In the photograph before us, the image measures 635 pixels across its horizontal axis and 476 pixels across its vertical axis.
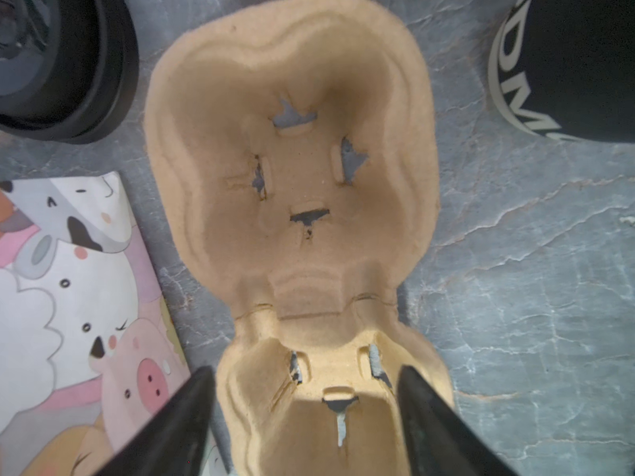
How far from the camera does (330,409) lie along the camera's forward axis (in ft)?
0.549

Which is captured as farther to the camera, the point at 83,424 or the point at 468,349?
the point at 468,349

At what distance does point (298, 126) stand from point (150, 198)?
0.097m

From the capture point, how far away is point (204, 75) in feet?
0.304

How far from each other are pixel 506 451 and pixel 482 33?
0.699 ft

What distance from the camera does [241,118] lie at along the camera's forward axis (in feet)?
0.397

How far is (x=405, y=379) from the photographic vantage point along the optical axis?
93 millimetres

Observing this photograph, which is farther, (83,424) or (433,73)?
(433,73)

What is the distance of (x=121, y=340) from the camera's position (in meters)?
0.127

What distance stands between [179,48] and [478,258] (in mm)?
158

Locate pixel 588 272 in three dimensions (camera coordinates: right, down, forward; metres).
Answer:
(0.134, 0.016, 0.141)

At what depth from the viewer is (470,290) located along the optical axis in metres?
0.148

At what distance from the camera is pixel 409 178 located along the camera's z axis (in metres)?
0.095

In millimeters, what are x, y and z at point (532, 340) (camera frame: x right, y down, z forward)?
(115, 51, 152)

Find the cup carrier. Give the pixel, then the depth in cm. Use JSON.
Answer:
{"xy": [291, 185], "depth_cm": 13.9}

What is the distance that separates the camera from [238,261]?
0.119 meters

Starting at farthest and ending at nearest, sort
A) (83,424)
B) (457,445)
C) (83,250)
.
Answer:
(83,250), (83,424), (457,445)

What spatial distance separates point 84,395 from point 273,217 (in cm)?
10.5
